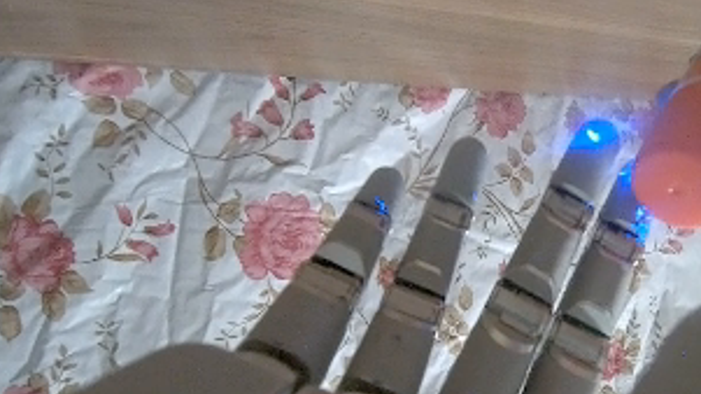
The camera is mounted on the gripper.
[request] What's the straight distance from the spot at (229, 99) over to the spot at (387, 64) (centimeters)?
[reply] 15
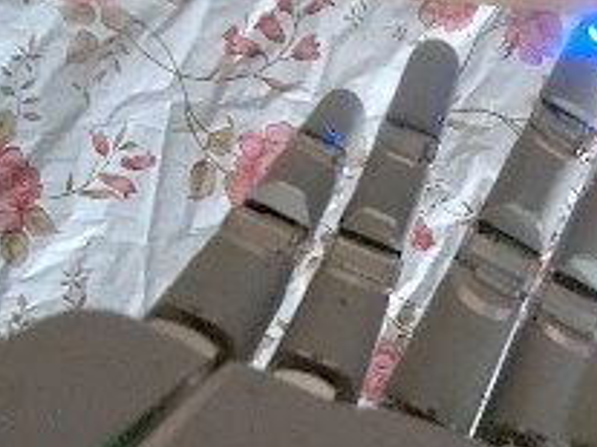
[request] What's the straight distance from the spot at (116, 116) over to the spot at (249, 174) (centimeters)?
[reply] 10
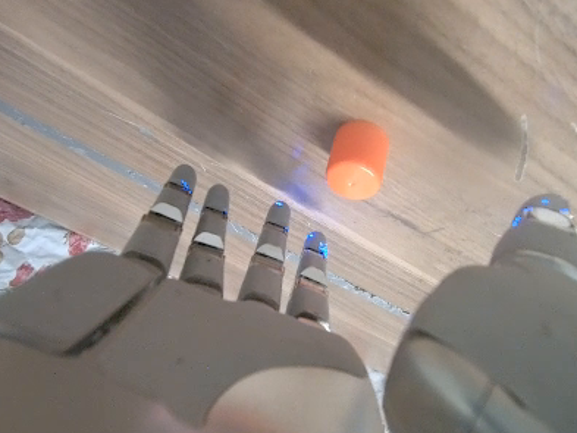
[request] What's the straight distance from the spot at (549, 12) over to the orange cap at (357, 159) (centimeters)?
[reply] 7
